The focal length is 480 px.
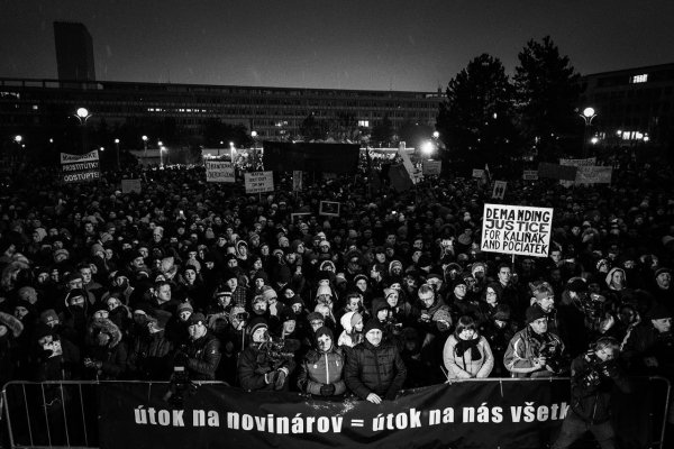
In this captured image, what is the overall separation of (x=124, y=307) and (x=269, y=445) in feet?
10.9

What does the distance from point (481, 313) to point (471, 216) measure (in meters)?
9.72

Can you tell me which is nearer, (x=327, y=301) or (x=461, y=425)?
(x=461, y=425)

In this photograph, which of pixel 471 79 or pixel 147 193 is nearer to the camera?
pixel 147 193

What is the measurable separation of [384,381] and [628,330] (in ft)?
9.47

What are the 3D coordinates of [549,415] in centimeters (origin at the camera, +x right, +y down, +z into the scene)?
(208, 187, 464)

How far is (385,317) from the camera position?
19.6ft

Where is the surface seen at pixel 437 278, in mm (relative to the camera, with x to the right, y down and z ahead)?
(1600, 867, 7574)

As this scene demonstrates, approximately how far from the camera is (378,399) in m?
4.48

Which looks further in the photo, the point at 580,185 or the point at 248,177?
the point at 580,185

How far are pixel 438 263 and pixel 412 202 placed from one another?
914 cm

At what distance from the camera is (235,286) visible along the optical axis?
7852mm

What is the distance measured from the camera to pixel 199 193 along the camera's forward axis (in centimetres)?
2106

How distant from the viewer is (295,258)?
960cm

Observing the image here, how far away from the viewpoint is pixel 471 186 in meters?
25.1

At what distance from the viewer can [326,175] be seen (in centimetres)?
3025

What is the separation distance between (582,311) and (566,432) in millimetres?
2632

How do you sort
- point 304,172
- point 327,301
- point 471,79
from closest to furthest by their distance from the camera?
point 327,301
point 304,172
point 471,79

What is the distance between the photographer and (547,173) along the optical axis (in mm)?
19047

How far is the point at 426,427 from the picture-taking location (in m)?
4.53

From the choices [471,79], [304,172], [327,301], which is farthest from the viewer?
[471,79]

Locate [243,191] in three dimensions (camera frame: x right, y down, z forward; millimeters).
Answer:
(-4706, -1663, 23875)

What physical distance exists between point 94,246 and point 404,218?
8.56m
